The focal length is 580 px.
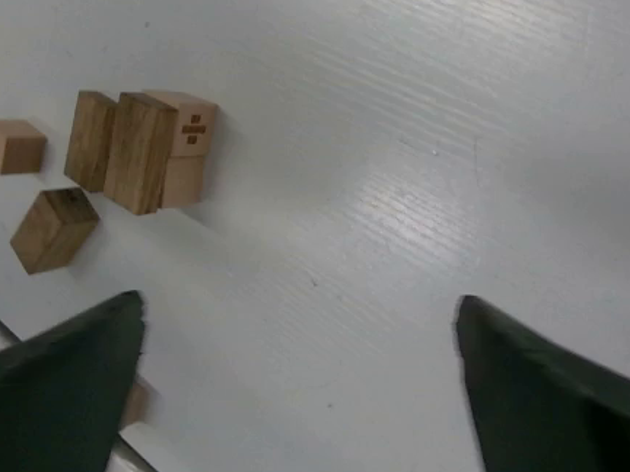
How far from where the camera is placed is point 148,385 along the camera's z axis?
1.292 ft

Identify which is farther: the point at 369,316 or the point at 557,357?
the point at 369,316

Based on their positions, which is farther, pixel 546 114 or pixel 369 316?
pixel 369 316

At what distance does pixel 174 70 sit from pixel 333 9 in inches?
4.32

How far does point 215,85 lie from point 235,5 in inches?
1.73

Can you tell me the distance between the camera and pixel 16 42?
0.41 m

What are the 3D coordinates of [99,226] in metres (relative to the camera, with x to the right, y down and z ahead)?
(-0.148, -0.007, 0.394)

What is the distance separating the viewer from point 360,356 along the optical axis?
0.977ft

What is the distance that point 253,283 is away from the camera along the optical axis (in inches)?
12.94

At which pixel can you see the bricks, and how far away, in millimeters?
(139, 150), 295 millimeters

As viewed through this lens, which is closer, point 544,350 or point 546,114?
point 544,350

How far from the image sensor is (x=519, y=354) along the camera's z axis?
10.0cm

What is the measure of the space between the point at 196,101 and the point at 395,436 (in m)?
0.21

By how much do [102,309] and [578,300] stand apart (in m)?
0.19

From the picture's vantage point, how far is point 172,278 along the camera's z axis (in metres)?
0.36

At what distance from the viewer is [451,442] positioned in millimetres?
278

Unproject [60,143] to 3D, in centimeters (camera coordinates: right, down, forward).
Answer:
(-17.9, -6.5, 40.2)

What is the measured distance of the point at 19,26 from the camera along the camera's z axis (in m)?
0.41
